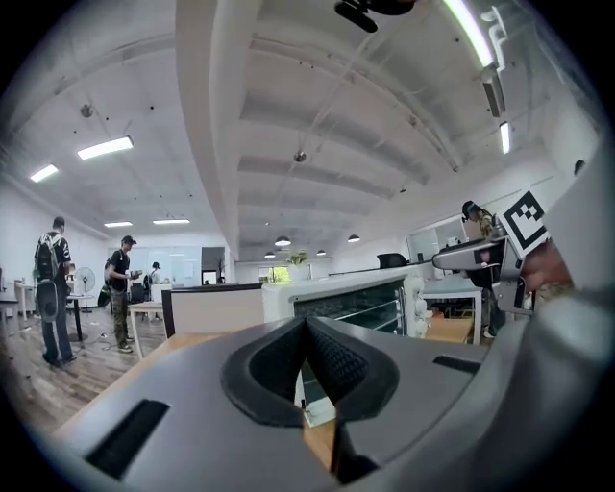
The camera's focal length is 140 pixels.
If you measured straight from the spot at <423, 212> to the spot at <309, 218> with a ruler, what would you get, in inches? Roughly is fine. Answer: 171 inches.
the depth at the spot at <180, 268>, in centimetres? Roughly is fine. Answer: 401 centimetres.
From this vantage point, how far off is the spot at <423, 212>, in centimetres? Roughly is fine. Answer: 423 centimetres.
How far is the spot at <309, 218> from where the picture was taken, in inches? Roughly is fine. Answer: 234 inches.
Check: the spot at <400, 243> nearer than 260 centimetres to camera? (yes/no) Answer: No.
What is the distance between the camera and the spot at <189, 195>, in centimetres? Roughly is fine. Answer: 357 centimetres.
